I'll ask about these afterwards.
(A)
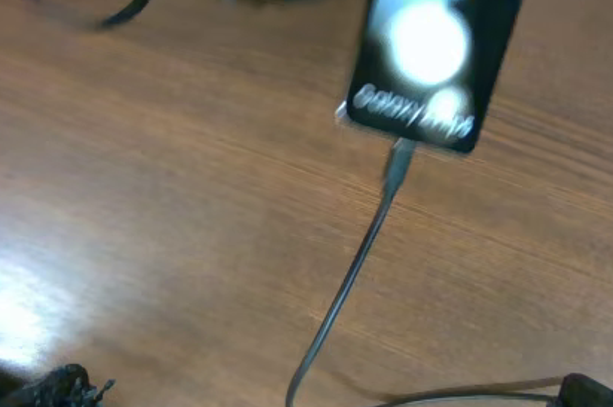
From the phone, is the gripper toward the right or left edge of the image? left
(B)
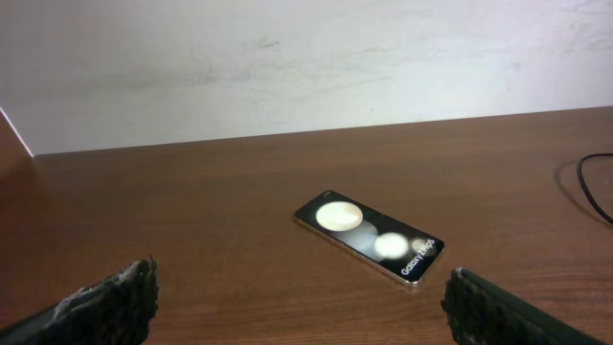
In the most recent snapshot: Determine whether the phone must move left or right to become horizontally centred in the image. left
